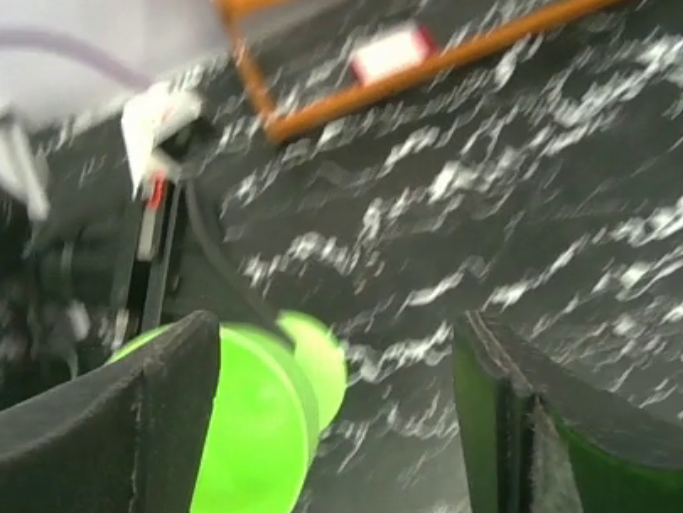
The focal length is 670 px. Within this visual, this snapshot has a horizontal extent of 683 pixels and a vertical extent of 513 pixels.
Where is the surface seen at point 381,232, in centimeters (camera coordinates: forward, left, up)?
(62.4, -3.9, 2.3)

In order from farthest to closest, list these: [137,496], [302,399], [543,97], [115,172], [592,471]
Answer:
[115,172], [543,97], [302,399], [137,496], [592,471]

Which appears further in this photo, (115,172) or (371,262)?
(115,172)

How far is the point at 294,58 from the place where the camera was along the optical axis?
0.712 m

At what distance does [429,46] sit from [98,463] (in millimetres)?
658

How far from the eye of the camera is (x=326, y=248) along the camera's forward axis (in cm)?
62.6

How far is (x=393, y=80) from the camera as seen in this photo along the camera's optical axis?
65.2 cm

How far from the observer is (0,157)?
72.4 centimetres

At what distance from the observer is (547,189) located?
614 millimetres

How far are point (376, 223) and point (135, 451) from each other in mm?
538

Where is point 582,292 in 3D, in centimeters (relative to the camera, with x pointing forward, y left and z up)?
(57.4, -21.2, -3.2)

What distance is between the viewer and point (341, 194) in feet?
2.113

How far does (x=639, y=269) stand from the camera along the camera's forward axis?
0.573m

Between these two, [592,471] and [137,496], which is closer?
[592,471]

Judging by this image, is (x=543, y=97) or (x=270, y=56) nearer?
(x=543, y=97)

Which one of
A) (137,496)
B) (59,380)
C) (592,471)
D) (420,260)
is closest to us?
(592,471)

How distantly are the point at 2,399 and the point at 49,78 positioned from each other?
37.1 cm

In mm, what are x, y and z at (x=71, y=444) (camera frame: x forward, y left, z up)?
(78, 31, -22)

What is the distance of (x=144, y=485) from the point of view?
0.331ft

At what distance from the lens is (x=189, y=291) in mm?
392

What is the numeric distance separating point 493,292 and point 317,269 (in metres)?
0.162

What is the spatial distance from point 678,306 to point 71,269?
478mm

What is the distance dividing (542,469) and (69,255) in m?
0.369
